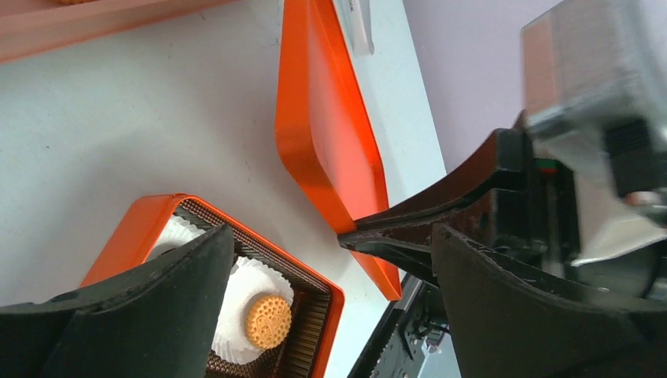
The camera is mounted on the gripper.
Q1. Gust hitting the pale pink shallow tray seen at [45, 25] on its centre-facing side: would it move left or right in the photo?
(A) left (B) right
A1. (A)

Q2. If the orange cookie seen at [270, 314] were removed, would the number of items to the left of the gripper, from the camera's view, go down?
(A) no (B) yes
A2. (B)

